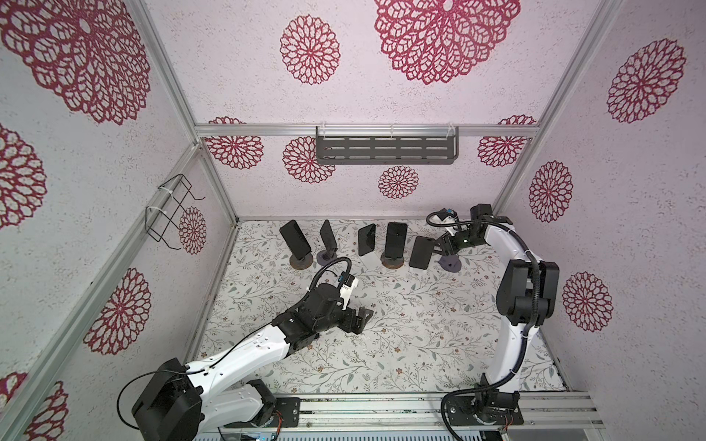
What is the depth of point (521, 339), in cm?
59.7
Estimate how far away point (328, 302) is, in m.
0.609
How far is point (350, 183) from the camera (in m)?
1.148
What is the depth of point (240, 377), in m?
0.498
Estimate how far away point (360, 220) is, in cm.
124.1
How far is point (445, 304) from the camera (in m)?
0.974
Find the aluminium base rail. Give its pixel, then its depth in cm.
(488, 413), 69.6 cm
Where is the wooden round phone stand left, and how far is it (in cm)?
(297, 264), 106.2 cm
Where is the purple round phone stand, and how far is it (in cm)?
(323, 257), 108.9 cm
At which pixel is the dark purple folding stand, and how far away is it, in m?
(452, 264), 1.031 m
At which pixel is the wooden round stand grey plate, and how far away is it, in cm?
(392, 263), 108.1 cm
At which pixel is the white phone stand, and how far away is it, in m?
(372, 262), 1.085 m
